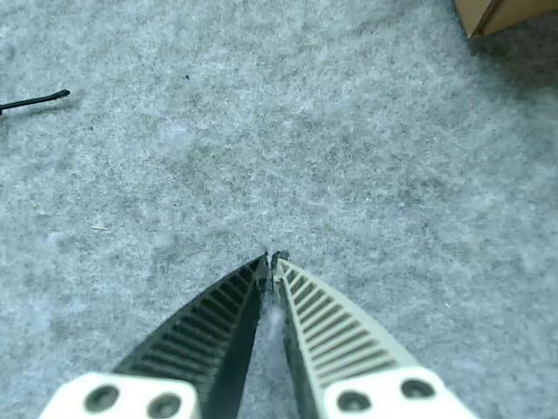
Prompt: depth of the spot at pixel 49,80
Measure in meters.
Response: 0.158

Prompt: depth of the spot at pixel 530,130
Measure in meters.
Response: 0.124

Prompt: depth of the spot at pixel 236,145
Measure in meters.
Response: 0.142

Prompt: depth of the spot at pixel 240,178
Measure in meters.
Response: 0.141

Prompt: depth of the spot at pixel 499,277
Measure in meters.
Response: 0.124

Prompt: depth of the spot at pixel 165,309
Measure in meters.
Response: 0.143

